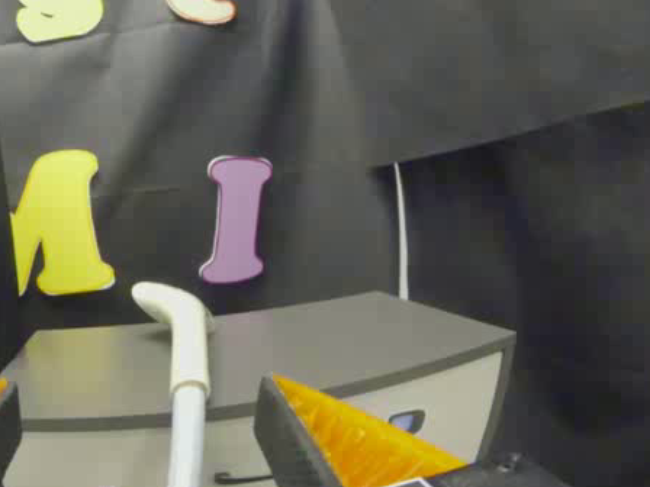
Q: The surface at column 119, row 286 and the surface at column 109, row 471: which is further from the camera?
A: the surface at column 119, row 286
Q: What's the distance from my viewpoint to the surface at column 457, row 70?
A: ~78.3 centimetres
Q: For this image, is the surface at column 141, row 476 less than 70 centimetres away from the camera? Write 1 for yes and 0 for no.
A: 1
